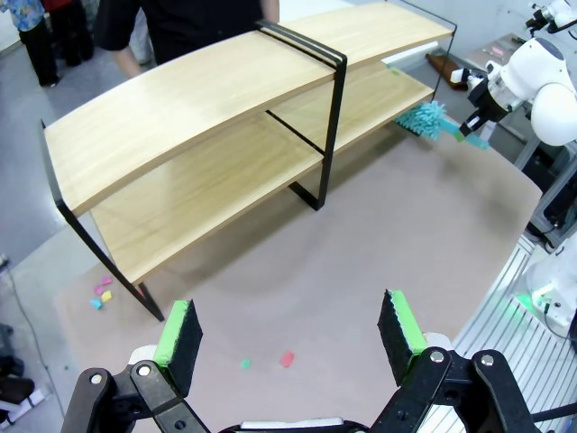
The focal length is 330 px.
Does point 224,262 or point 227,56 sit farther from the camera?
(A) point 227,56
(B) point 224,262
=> (B) point 224,262
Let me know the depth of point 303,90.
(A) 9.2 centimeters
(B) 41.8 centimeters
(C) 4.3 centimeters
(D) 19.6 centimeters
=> (B) 41.8 centimeters
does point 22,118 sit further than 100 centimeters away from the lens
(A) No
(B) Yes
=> (B) Yes
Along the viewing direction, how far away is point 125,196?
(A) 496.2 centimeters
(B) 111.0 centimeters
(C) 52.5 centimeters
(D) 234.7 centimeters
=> (C) 52.5 centimeters
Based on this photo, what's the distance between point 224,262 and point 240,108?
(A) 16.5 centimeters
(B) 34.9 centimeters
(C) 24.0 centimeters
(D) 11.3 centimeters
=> (B) 34.9 centimeters
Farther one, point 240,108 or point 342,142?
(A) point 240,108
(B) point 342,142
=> (B) point 342,142
